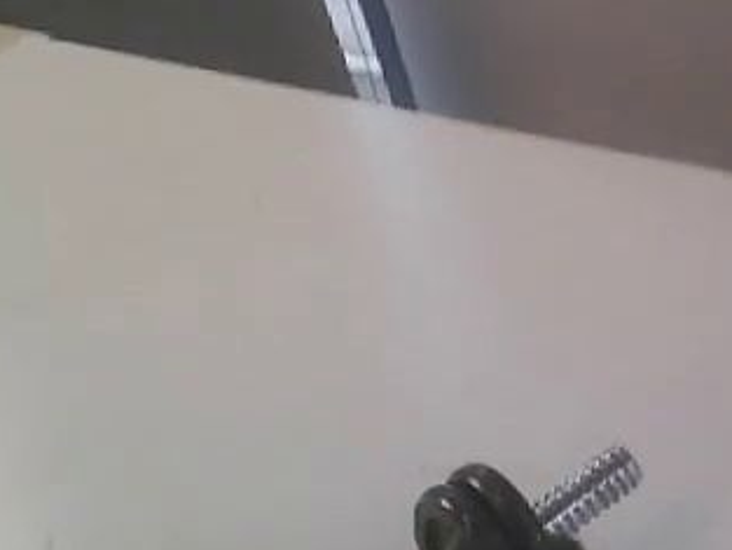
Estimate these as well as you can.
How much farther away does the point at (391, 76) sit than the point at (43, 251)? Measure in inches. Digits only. 37.6
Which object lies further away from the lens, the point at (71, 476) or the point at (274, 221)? point at (274, 221)
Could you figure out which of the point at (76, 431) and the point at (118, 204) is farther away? point at (118, 204)
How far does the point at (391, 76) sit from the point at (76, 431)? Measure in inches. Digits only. 49.4
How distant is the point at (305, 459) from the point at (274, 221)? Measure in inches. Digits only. 10.5
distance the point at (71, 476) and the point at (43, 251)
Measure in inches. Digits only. 11.1
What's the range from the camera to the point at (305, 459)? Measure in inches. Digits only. 27.9
